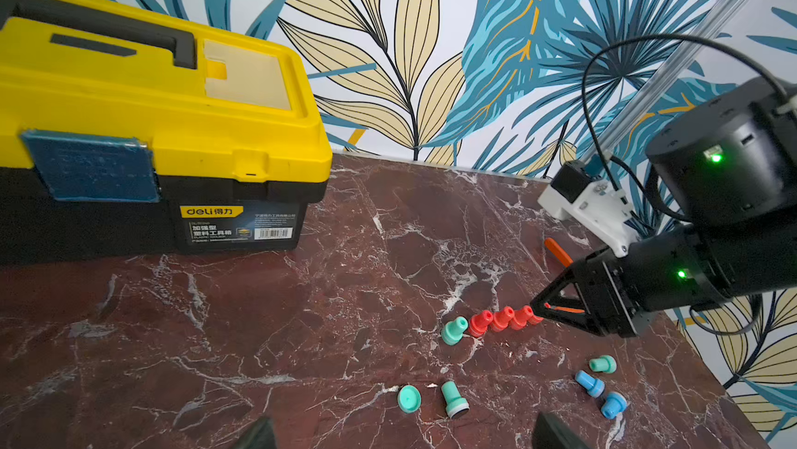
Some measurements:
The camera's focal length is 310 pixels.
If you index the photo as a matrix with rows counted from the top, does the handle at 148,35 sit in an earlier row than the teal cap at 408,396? yes
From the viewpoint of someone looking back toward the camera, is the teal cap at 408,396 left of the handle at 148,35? yes
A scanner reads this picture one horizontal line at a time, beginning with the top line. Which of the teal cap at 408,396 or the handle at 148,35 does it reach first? the handle
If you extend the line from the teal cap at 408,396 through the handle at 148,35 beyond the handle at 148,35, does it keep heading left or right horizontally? left
